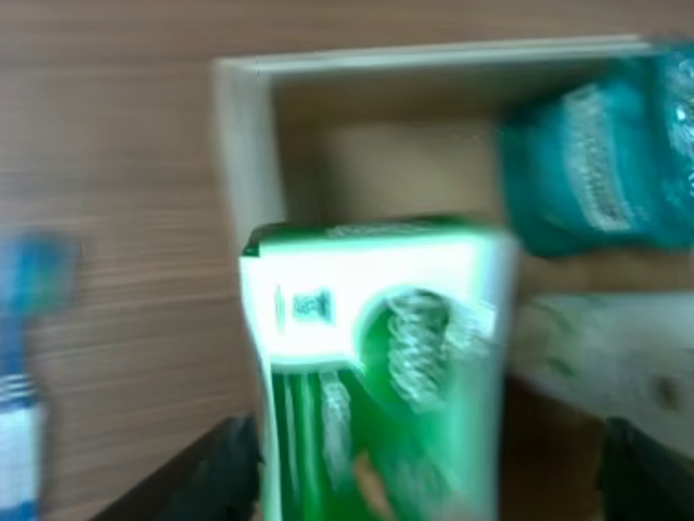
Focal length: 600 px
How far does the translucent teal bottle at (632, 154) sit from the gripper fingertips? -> The fingertips are 164 millimetres from the translucent teal bottle at (632, 154).
